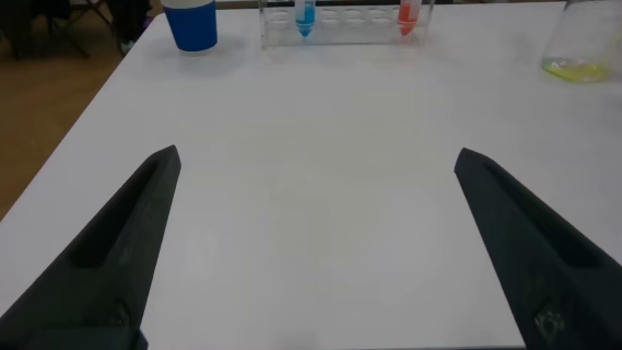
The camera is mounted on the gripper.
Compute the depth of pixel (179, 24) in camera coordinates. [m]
0.45 m, roughly.
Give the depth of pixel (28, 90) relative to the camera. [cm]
179 cm from the camera.
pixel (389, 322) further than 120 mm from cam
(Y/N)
Y.
